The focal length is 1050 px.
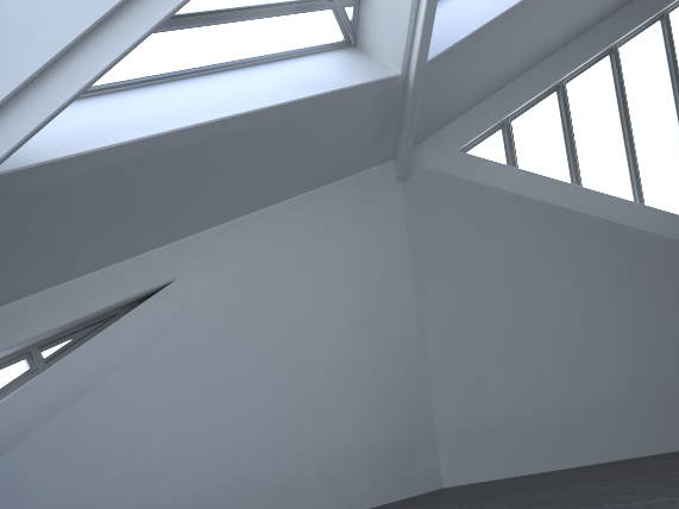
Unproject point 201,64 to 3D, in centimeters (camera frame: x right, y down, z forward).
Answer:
(-192, -264, 1482)

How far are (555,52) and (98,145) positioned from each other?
11.1m

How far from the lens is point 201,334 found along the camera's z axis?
1445 cm

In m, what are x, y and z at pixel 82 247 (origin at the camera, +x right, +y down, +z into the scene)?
(-3.14, -0.08, 13.03)

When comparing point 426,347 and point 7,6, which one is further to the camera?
point 426,347

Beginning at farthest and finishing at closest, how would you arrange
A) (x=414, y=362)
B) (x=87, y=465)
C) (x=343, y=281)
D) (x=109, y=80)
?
(x=414, y=362), (x=343, y=281), (x=109, y=80), (x=87, y=465)

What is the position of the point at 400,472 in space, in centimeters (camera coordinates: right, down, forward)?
(102, 366, 1763)

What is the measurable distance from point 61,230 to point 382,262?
23.5 feet

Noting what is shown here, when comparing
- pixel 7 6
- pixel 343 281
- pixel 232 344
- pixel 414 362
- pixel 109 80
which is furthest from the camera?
pixel 414 362

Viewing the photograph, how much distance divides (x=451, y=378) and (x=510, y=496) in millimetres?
3652

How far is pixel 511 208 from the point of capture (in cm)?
1973

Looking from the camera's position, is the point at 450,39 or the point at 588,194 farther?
the point at 588,194

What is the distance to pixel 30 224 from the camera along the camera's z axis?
12.0 meters

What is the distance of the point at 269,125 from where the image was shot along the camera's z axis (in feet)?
49.2

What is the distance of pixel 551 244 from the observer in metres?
19.8

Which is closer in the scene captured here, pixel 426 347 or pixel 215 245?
pixel 215 245

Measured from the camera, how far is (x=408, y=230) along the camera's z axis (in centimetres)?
1928

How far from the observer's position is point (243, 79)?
49.8ft

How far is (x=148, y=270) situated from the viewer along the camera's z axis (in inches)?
558

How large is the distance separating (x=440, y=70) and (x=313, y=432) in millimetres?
6721

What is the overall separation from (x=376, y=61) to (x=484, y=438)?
22.8 ft

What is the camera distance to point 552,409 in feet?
63.1

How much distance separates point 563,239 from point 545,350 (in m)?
2.14
